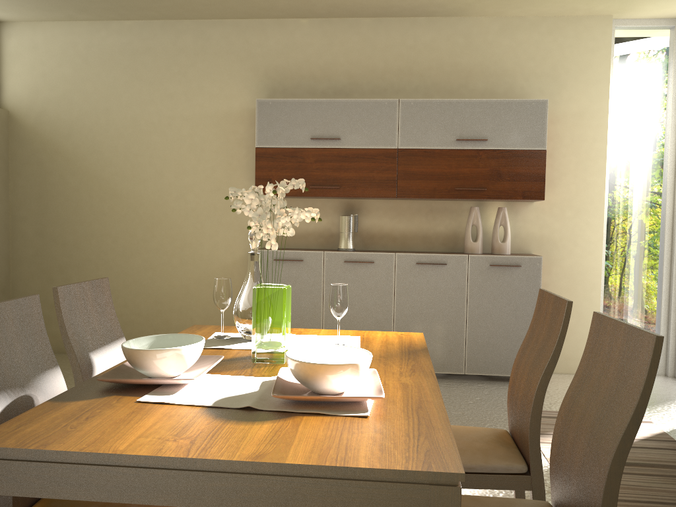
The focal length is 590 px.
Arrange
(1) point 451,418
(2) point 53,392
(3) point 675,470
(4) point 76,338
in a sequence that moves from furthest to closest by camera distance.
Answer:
(1) point 451,418
(3) point 675,470
(4) point 76,338
(2) point 53,392

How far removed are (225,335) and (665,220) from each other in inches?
166

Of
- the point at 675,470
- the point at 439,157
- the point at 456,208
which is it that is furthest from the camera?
the point at 456,208

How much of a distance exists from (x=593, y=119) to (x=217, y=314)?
3617 millimetres

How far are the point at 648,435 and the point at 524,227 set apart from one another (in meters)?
1.95

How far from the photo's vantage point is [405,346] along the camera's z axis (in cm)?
220

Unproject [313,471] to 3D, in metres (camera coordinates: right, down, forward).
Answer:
(-0.05, 0.41, 1.12)

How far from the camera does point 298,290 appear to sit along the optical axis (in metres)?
4.80

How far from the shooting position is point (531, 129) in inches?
180

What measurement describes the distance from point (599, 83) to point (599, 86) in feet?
0.07

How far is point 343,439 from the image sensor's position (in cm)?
125

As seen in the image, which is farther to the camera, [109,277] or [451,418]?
[109,277]

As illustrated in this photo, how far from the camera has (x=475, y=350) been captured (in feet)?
15.4

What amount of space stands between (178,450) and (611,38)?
16.2ft

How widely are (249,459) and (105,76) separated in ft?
16.1

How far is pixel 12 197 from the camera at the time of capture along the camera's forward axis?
5344 mm

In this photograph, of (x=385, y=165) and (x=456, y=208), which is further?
(x=456, y=208)

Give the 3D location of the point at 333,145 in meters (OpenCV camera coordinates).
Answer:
(-0.04, -0.87, 4.72)

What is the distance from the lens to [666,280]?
497 cm

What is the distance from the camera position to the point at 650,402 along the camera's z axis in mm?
4226

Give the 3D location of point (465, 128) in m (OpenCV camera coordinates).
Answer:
(1.01, -0.99, 4.62)

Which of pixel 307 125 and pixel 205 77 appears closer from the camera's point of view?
pixel 307 125

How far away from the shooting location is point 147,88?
5.18 meters
